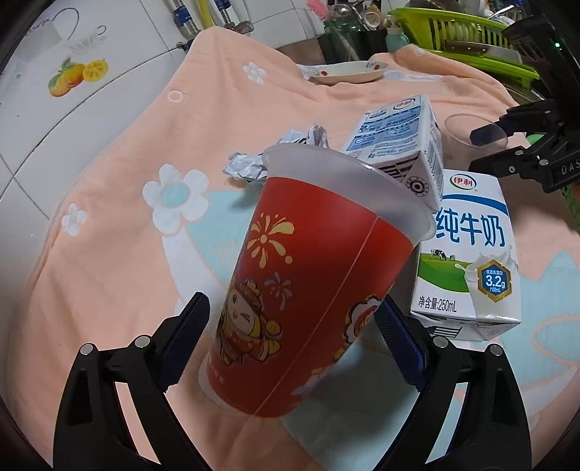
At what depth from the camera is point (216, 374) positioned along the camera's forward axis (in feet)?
0.28

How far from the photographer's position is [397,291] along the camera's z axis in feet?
0.42

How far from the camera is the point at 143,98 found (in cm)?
23.5

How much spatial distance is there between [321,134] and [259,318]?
0.631 feet

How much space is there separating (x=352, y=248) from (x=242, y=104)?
33.6 centimetres

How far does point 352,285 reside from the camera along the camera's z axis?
7.2 cm

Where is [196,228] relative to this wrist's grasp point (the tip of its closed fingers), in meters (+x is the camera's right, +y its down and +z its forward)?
(-0.112, -0.041, 0.117)

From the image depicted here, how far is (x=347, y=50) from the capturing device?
1.523 feet

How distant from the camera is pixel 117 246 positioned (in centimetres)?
19.2

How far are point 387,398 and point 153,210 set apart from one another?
11.71 inches

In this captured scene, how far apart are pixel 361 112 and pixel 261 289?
12.12 inches

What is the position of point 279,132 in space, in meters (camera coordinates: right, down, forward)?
(-0.018, -0.152, 0.308)

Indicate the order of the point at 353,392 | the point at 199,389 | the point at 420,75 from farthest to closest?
the point at 420,75, the point at 199,389, the point at 353,392

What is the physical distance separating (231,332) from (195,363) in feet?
0.34

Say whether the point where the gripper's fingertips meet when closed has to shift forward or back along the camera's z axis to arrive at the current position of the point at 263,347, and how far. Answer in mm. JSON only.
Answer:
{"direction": "back", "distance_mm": 55}

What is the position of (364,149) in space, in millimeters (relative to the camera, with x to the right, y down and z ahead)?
(47, -54, 131)

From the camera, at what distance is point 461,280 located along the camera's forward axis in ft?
0.27

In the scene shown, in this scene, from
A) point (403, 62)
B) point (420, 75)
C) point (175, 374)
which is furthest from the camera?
point (403, 62)

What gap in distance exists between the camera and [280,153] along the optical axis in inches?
3.27

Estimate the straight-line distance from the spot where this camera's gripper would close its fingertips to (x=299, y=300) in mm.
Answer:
59

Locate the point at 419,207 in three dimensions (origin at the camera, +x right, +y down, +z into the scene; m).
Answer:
(0.044, -0.009, 0.068)

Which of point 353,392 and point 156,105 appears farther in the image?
point 156,105

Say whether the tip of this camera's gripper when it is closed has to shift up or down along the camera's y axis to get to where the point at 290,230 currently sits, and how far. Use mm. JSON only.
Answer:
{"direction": "up", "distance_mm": 36}

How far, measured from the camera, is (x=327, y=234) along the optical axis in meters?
0.07

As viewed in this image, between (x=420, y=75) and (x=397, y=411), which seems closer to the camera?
(x=397, y=411)

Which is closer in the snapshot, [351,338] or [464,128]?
[351,338]

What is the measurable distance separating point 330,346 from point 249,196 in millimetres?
201
